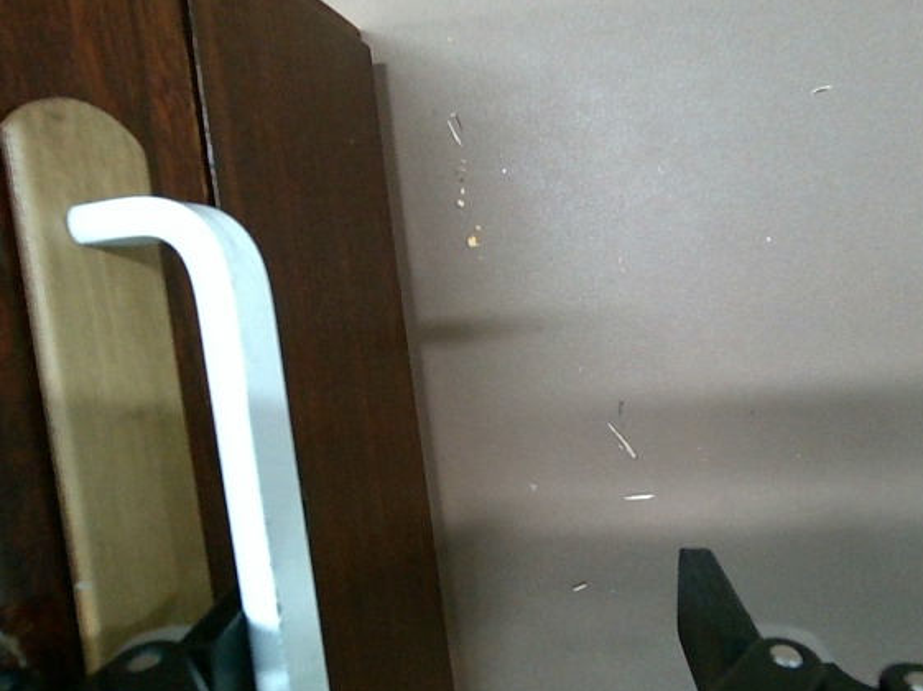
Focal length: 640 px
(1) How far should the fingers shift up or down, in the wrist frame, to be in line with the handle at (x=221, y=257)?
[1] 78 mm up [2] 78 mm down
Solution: 1
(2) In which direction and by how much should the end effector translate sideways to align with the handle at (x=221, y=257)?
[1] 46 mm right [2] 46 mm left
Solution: 2
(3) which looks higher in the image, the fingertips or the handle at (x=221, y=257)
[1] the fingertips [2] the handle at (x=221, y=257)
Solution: 2
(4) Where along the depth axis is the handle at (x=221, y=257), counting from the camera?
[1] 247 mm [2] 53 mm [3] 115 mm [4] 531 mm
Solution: 3
